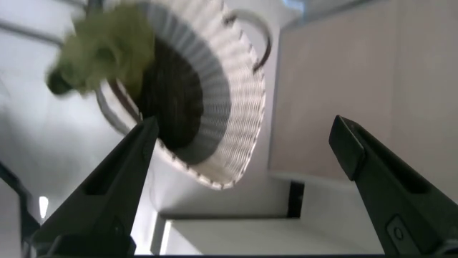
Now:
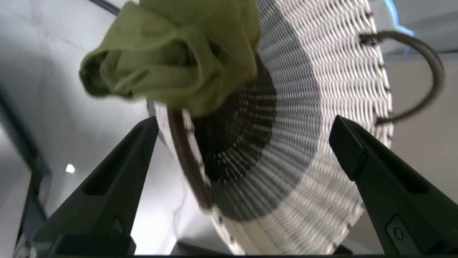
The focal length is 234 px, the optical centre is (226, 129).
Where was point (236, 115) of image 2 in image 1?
[175, 99]
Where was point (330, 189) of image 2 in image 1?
[243, 124]
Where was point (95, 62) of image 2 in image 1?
[56, 73]
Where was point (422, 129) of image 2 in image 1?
[320, 74]
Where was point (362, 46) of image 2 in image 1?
[227, 25]
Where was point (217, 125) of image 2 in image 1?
[162, 111]
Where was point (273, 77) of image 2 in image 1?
[191, 62]
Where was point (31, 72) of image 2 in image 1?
out of view
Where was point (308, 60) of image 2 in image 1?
[205, 43]
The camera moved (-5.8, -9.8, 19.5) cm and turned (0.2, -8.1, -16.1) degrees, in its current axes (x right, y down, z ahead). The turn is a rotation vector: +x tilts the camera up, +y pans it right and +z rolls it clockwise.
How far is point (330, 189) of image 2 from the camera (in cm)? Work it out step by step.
Same point in image 1: (243, 124)
Lens distortion: small
Without the rotation = (243, 124) rotated by (-0.2, 8.1, 16.1) degrees = (277, 134)
Shift in y = 134 - 189 = -55 px
Pixels from centre = 134 - 129 = 5 px
Depth = (focal length * move down - pixels from centre * move ahead) / shift = (234 * (-9.8) - 5 * 19.5) / (-55) = (-2293.2 - 97.5) / (-55) = -2390.7 / (-55) = 43.5 cm
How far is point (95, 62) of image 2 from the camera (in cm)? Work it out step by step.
Same point in image 1: (56, 73)
Lens distortion: small
Without the rotation = (56, 73) rotated by (-0.2, 8.1, 16.1) degrees = (121, 41)
Shift in x = 121 - 95 = 26 px
Pixels from centre = 121 - 226 = -105 px
Depth = (focal length * move right - pixels from centre * move ahead) / shift = (234 * (-5.8) - (-105) * 19.5) / 26 = (-1357.2 - (-2047.5)) / 26 = 690.3 / 26 = 26.5 cm
